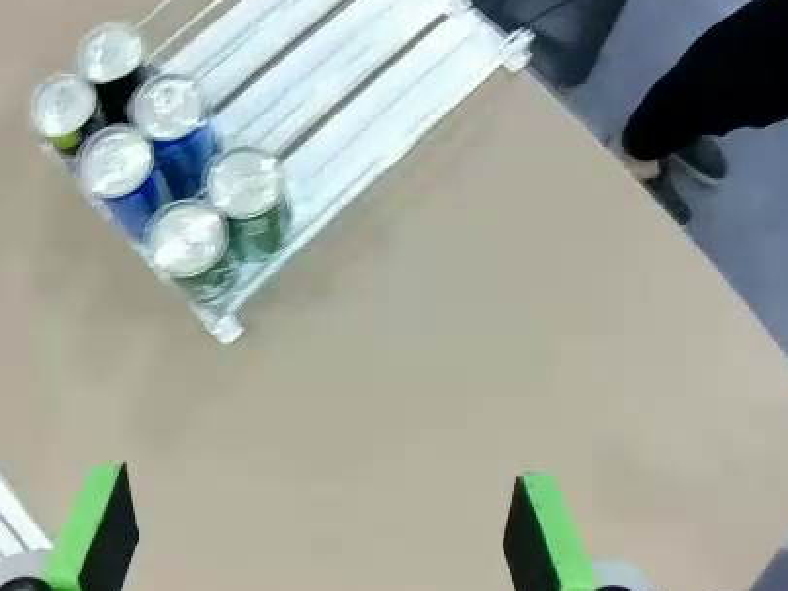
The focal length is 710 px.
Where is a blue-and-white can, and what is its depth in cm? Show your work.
Position in the image: (169, 110)
Opposite edges: (154, 147), (209, 116)
Span in pixels = sqrt((209 - 154)^2 + (147 - 116)^2) = 63 px
Real span ≈ 4.3 cm
Depth = focal length * real span / span in pixels = 710 * 4.3 / 63 = 48.5 cm
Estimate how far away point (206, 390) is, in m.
0.573
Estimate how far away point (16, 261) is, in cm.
59.5
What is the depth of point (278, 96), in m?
0.613
